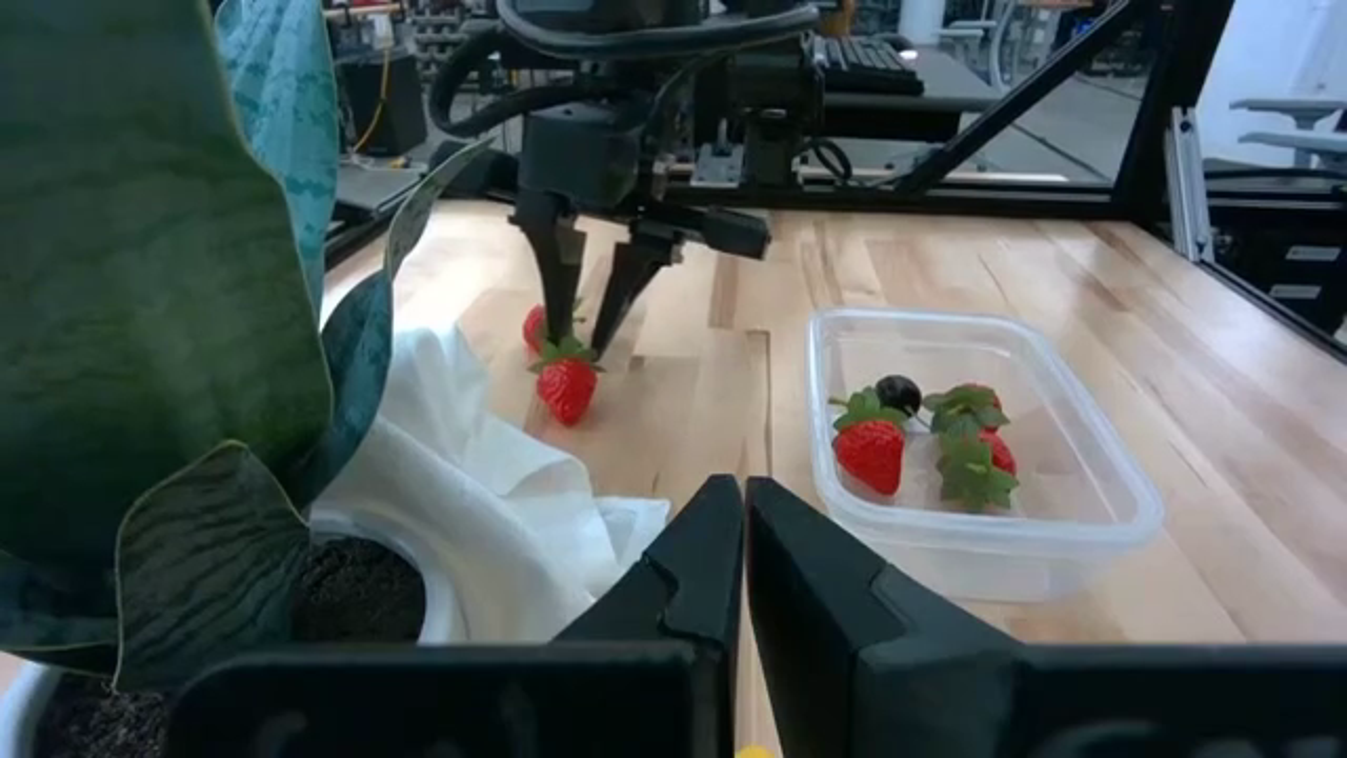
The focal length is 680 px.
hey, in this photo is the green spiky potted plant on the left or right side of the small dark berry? left
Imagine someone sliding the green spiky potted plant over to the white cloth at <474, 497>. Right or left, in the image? right
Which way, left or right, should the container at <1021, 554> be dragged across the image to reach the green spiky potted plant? left
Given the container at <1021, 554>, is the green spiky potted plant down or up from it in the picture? up
